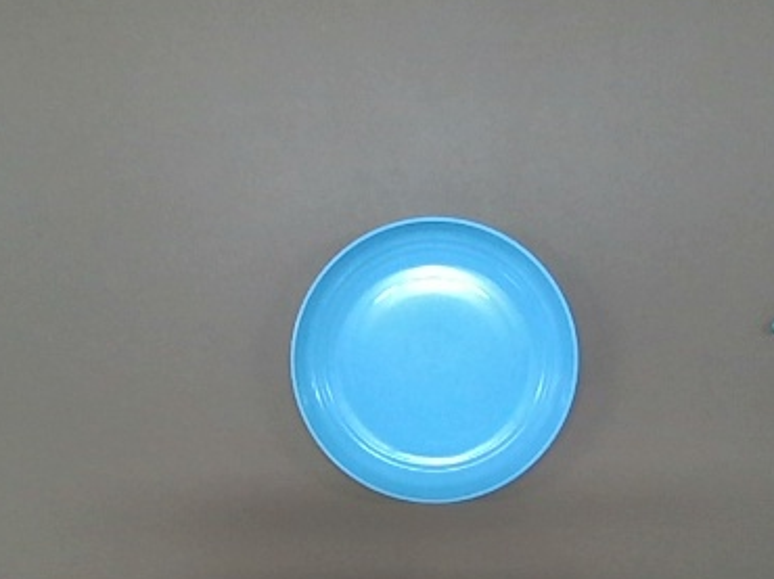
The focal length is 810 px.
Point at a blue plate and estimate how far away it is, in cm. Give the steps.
Location: (436, 356)
Edge pixels: (289, 360), (578, 360)
Size in the image = 578 - 289 = 289 px
True size ~ 19.8 cm
Depth = focal length * true size / size in the image = 810 * 19.8 / 289 = 55.5 cm
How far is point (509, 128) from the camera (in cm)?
56.4
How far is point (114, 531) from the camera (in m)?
0.605
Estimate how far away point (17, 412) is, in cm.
59.9
